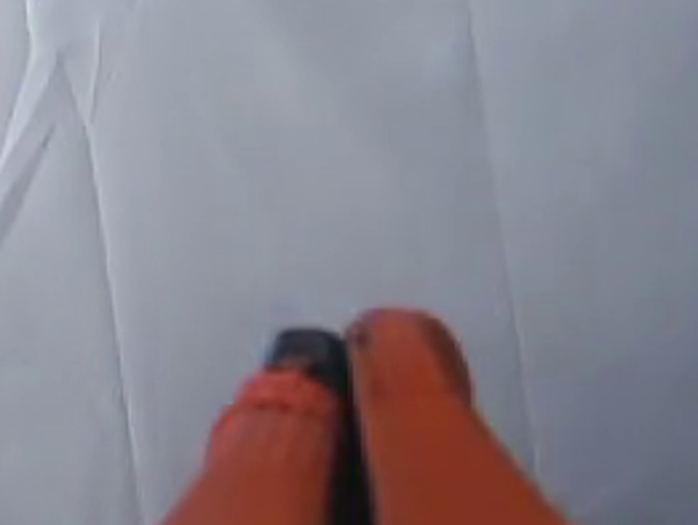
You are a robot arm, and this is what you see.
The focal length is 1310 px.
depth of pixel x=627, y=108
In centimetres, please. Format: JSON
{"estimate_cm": 75.9}
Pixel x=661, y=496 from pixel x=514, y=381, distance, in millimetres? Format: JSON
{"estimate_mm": 106}
